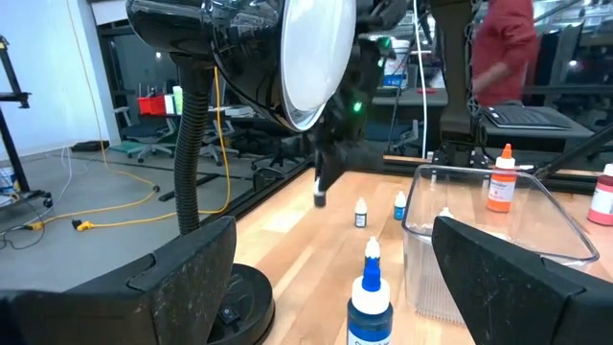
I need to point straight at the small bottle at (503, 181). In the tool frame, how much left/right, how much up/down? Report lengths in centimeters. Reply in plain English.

Go 26.8 centimetres right and 10.3 centimetres down.

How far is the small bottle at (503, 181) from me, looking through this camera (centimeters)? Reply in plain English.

It's roughly 44.3 centimetres from the lens.

